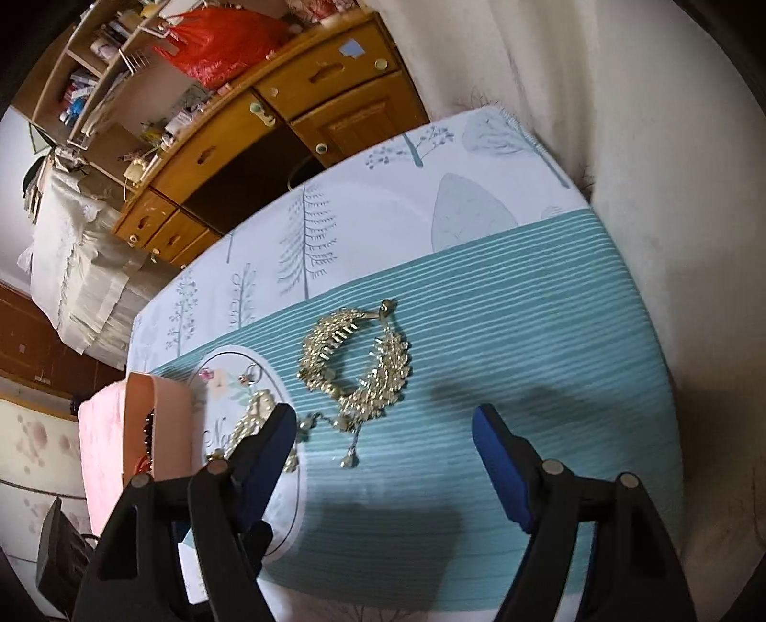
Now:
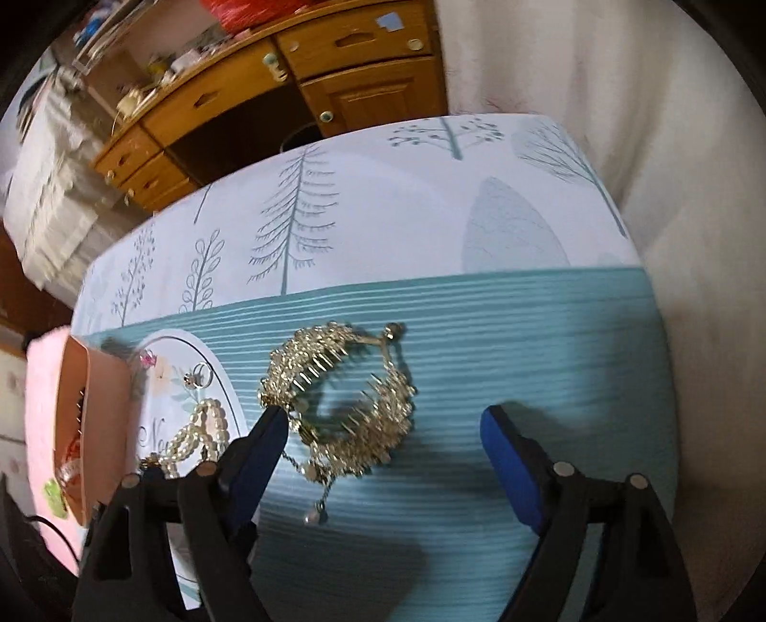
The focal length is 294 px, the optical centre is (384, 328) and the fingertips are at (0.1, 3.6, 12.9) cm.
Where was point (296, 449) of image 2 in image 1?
[328, 410]
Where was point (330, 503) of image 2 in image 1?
[359, 447]
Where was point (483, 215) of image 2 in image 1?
[445, 205]
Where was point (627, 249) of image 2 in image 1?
[573, 197]
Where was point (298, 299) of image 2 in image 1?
[318, 300]
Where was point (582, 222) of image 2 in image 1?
[527, 187]
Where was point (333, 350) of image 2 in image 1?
[346, 327]
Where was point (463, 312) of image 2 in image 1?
[438, 280]
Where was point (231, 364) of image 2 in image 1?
[275, 359]
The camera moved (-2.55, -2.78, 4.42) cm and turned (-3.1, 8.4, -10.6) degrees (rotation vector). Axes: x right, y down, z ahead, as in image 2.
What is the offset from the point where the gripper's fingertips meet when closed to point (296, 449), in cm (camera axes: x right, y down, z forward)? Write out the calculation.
In image 1: (328, 410)
Lens distortion: too large to triangulate
Estimated depth: about 13.6 cm
Right of the camera: about -4.5 cm
Down from the camera: about 6.2 cm
Offset = (right, down, depth) - fingertips = (-4.5, 6.2, 13.6) - (0.1, 3.6, 12.9) = (-4.6, 2.6, 0.7) cm
Between the fingers? no
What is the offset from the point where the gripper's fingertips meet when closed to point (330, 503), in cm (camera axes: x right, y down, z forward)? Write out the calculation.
In image 1: (359, 447)
Lens distortion: too large to triangulate
Estimated depth: about 12.4 cm
Right of the camera: about -2.6 cm
Down from the camera: about 8.6 cm
Offset = (right, down, depth) - fingertips = (-2.6, 8.6, 12.4) - (0.1, 3.6, 12.9) = (-2.7, 5.0, -0.5) cm
Between the fingers? no
